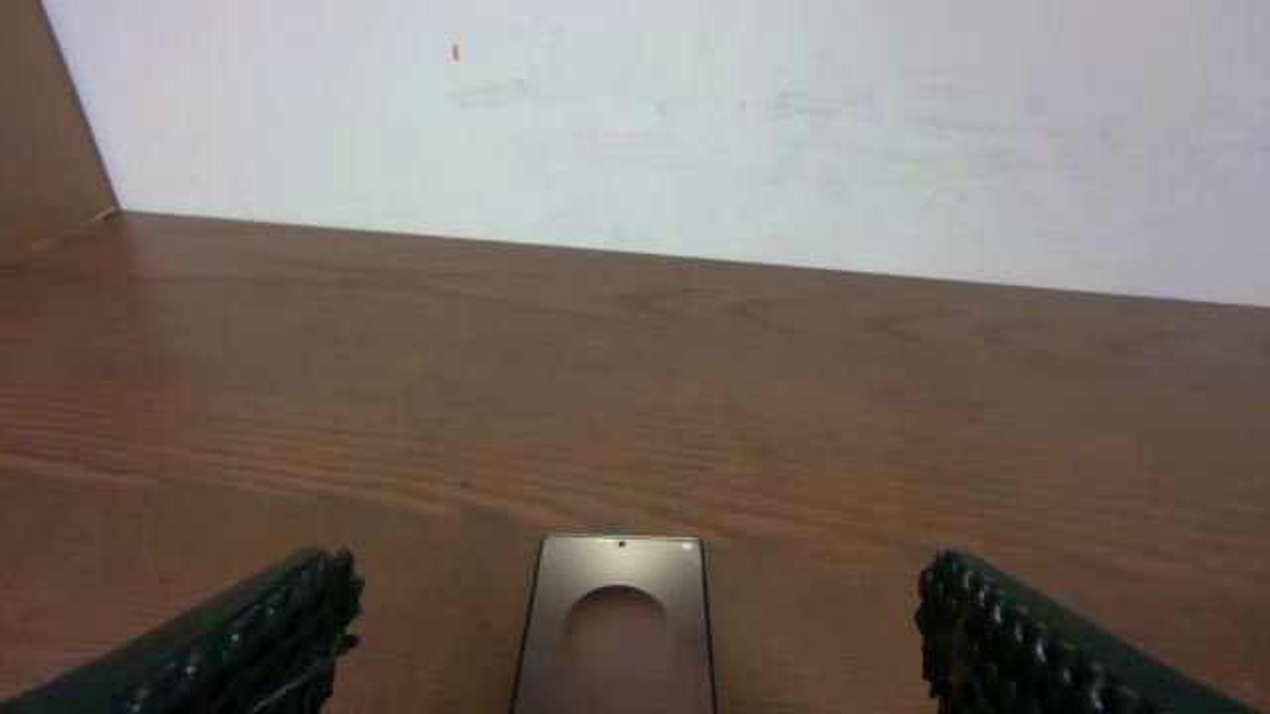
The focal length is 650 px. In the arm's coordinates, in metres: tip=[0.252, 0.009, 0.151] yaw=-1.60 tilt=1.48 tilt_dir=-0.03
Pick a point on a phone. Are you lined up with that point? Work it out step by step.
Phone: pixel (616, 651)
Going straight down, the gripper lands: below the picture
Error right in the picture ≈ 0.001 m
Error up in the picture ≈ 0.098 m
Picture right, in the arm's axes = (cos(yaw), sin(yaw)) = (cos(-1.60), sin(-1.60)) = (-0.029, -1.000)
Picture up, in the arm's axes = (-sin(yaw), cos(yaw)) = (1.000, -0.029)
Move = error right · picture right + error up · picture up = 0.001 · (-0.029, -1.000) + 0.098 · (1.000, -0.029) = (0.098, -0.004) m
Goal = tip + move = (0.252, 0.009) + (0.098, -0.004) = (0.350, 0.005) m
Length of the move = √(0.098² + (-0.004)²) = 0.098 m
Lined up (within 0.02 m)? 0.098 ≥ 0.02, so no
